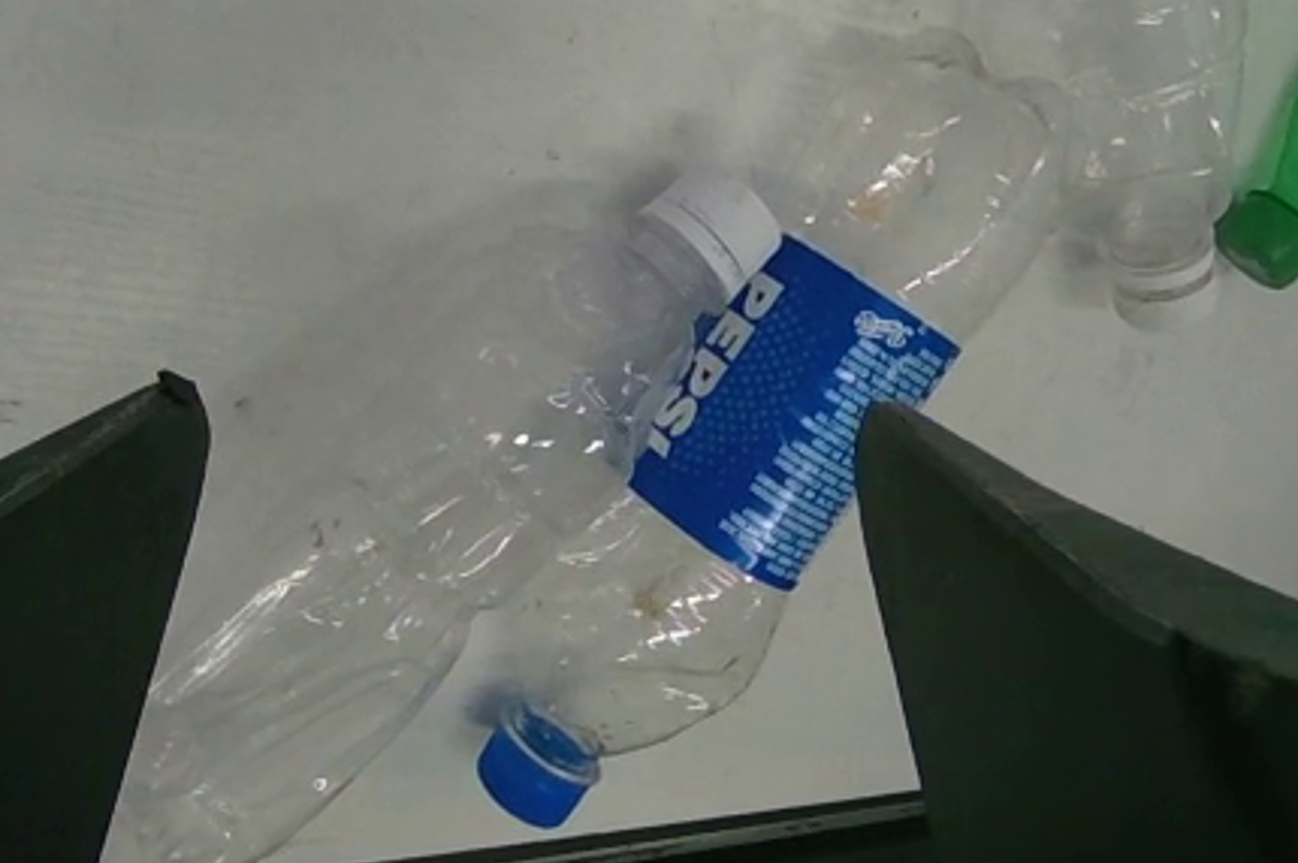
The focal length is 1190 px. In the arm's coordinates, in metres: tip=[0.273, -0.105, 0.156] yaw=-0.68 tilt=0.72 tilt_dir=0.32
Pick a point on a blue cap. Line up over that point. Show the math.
Blue cap: pixel (532, 767)
Where the gripper would land: (285, 194)
Gap right in the picture ≈ 0.050 m
Gap up in the picture ≈ -0.155 m
Picture right, in the arm's axes = (cos(yaw), sin(yaw)) = (cos(-0.68), sin(-0.68)) = (0.778, -0.629)
Picture up, in the arm's axes = (-sin(yaw), cos(yaw)) = (0.629, 0.778)
Move = gap right * picture right + gap up * picture up = 0.050 * (0.778, -0.629) + (-0.155) * (0.629, 0.778) = (-0.059, -0.152) m
Goal = tip + move = (0.273, -0.105) + (-0.059, -0.152) = (0.214, -0.257) m
Distance to move = sqrt((-0.059)^2 + (-0.152)^2) = 0.163 m
Lined up to begin with (within 0.02 m)? 0.163 >= 0.02, so no
